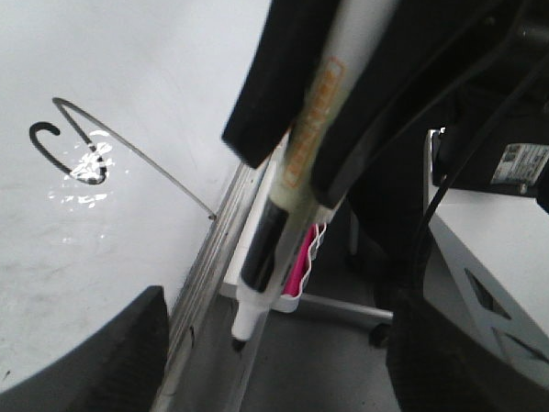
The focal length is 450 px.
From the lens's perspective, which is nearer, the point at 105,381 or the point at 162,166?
the point at 105,381

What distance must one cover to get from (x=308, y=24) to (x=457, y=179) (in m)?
0.371

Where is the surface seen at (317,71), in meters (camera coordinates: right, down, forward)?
(0.010, -0.031, 0.105)

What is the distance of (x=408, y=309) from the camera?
101mm

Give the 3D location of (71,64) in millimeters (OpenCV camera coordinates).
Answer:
(-110, -76, 245)

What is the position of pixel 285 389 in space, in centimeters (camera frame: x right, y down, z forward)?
(2.5, 42.9, 108.2)

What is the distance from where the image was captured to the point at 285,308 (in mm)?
430

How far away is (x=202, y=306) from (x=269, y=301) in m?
0.118

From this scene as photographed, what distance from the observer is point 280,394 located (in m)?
1.076

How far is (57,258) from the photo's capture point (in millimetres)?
209

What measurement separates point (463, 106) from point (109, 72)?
0.952ft

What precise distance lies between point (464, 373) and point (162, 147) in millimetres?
228

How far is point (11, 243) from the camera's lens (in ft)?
0.646

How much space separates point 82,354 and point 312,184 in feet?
0.188

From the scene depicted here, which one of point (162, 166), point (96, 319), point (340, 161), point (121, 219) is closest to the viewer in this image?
point (340, 161)

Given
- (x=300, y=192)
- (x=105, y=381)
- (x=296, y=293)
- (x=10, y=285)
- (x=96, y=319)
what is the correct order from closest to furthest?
(x=105, y=381) → (x=300, y=192) → (x=10, y=285) → (x=96, y=319) → (x=296, y=293)

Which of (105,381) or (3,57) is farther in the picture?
(3,57)

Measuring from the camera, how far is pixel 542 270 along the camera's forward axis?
16.44 inches

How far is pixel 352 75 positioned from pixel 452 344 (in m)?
0.060

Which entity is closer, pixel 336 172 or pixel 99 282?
pixel 336 172

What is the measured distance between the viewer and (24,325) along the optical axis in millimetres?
191

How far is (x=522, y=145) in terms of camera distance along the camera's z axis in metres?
0.397

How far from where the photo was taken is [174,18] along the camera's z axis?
31.6cm
